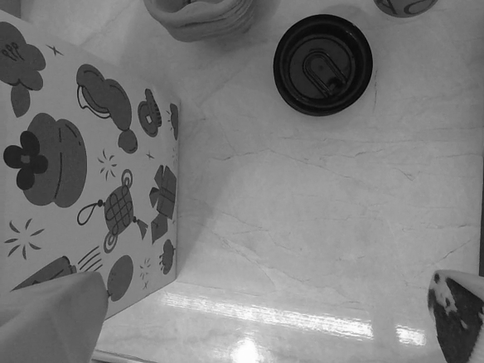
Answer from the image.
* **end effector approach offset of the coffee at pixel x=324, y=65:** 0.26 m
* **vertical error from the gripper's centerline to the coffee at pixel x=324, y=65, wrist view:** up: 0.02 m
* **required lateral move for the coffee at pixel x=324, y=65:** right
